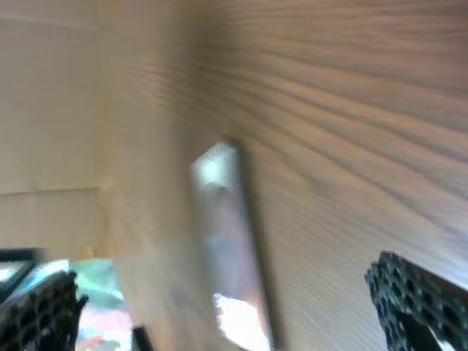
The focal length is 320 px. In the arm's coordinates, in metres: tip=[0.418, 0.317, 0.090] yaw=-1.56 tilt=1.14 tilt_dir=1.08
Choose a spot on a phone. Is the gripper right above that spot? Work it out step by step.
Phone: pixel (239, 301)
Where the gripper would land: (404, 256)
Gap right in the picture ~ -0.125 m
Gap up in the picture ~ -0.060 m
Picture right, in the arm's axes = (cos(yaw), sin(yaw)) = (cos(-1.56), sin(-1.56)) = (0.011, -1.000)
Picture up, in the arm's axes = (-sin(yaw), cos(yaw)) = (1.000, 0.011)
Move = gap right * picture right + gap up * picture up = -0.125 * (0.011, -1.000) + (-0.060) * (1.000, 0.011) = (-0.061, 0.124) m
Goal = tip + move = (0.418, 0.317) + (-0.061, 0.124) = (0.357, 0.441) m
Length of the move = sqrt((-0.061)**2 + 0.124**2) = 0.138 m
Lined up (within 0.02 m)? 0.138 >= 0.02, so no
